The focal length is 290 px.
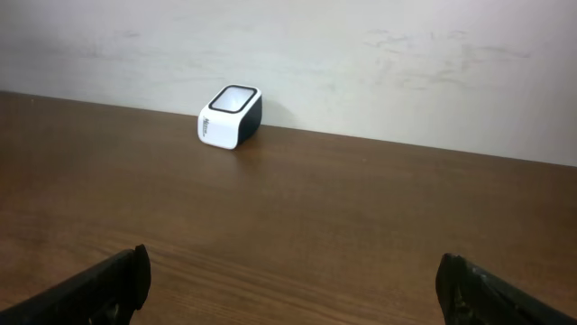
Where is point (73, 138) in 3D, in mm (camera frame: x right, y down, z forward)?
(-417, -45, 569)

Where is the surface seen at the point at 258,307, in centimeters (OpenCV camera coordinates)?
(-2.6, 13.6, 27.1)

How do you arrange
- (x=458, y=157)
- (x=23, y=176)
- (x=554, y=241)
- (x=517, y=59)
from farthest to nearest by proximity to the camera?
(x=458, y=157) > (x=517, y=59) > (x=23, y=176) > (x=554, y=241)

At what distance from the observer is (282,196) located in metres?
0.43

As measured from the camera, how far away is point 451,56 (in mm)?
508

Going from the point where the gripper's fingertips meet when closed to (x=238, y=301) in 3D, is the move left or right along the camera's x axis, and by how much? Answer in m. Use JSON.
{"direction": "left", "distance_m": 0.045}

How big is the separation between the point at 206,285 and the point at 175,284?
31mm

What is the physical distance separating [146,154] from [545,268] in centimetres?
59.1

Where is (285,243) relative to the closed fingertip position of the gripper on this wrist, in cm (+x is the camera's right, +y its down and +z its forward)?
(0.0, 6.1, 24.9)

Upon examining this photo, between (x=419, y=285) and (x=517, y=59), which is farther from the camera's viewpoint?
(x=517, y=59)

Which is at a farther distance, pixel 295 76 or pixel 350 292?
pixel 295 76

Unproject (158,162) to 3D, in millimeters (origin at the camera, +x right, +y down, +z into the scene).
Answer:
(-218, 3, 499)

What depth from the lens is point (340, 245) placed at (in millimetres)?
346

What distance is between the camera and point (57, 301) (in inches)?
2.46

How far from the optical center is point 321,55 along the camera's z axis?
563 millimetres

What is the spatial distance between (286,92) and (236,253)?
15.09 inches

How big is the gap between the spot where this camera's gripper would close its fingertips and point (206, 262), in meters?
0.25

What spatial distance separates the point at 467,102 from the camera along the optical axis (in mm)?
536

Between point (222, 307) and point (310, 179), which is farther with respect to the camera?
point (310, 179)

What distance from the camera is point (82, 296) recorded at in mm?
69

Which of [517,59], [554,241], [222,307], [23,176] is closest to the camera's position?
[222,307]

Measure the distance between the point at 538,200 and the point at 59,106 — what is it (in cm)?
100.9

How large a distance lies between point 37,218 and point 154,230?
0.15 metres

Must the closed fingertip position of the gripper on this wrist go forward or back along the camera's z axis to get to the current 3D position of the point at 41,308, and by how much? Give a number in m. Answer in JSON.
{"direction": "back", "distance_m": 0.035}

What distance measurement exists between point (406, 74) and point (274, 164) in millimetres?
296

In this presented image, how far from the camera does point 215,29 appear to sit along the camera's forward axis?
1.940 feet

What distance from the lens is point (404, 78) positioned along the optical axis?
54.5 centimetres
